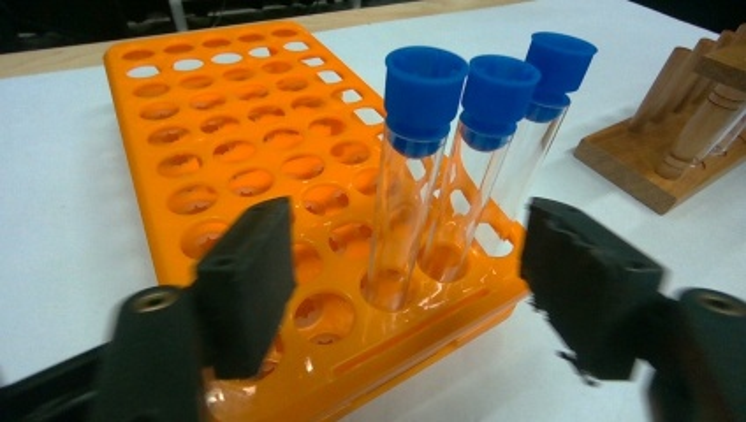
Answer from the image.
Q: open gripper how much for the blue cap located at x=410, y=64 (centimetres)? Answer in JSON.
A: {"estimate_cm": 1.5}
